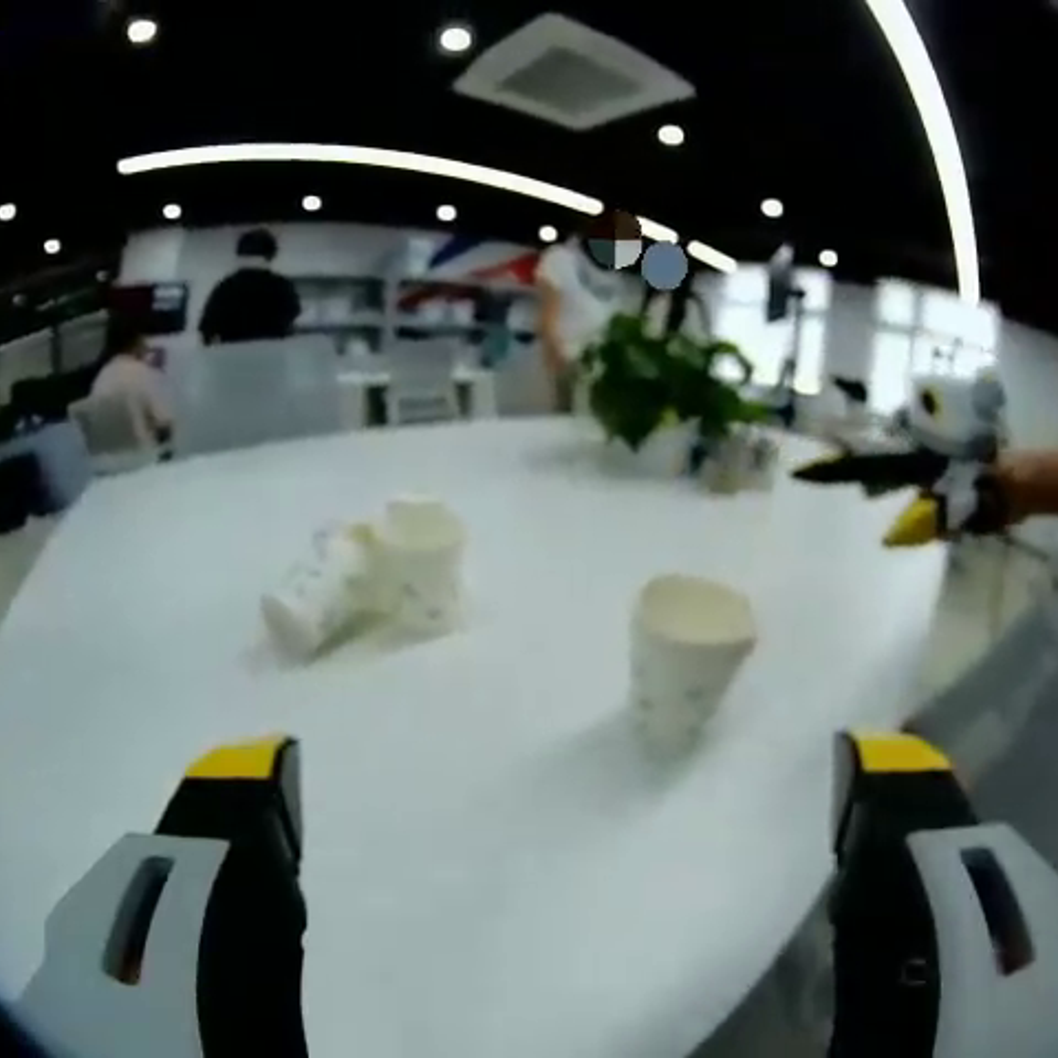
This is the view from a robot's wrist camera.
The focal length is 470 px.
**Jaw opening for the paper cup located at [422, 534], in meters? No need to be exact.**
0.06 meters.

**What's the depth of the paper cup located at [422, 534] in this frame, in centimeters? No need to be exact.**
34 centimeters.

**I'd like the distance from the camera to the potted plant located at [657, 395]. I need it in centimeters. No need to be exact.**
78 centimeters.

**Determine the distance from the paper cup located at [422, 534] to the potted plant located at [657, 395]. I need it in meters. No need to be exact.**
0.57 meters.

